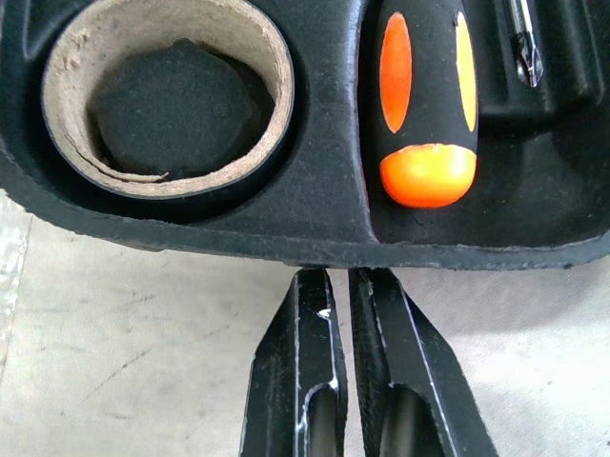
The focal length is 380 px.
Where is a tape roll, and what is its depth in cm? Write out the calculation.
Position in the image: (68, 143)
Edge pixels: (42, 99), (294, 99)
Apparent size = 294 - 42 = 252 px
Real size ~ 6.1 cm
Depth = focal length * real size / apparent size = 380 * 6.1 / 252 = 9.2 cm
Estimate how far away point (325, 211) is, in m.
0.090
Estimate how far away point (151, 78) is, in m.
0.102
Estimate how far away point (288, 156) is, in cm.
9.5
